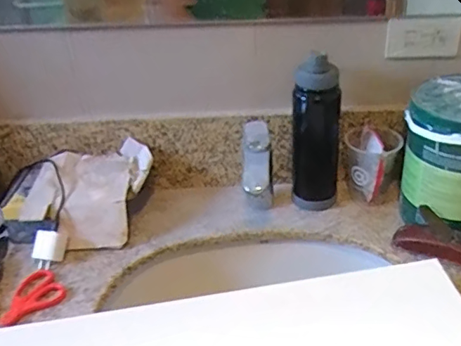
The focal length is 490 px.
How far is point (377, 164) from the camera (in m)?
0.830
